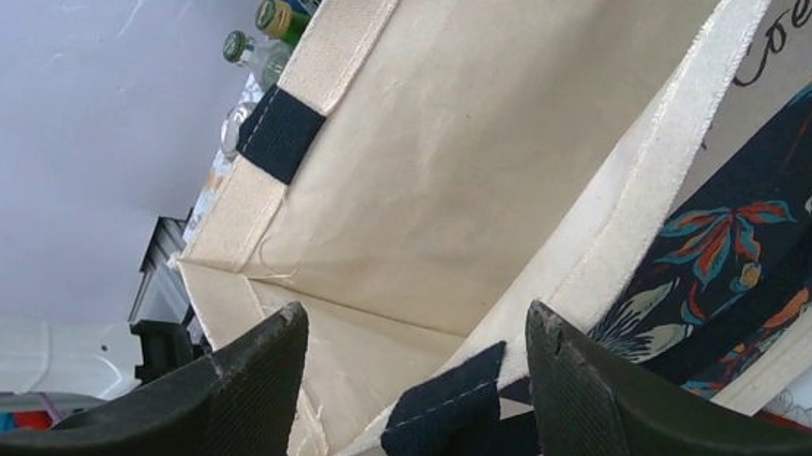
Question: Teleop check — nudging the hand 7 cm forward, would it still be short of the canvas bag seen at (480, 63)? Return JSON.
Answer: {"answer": true}

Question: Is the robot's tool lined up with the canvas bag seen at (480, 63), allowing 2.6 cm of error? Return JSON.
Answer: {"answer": false}

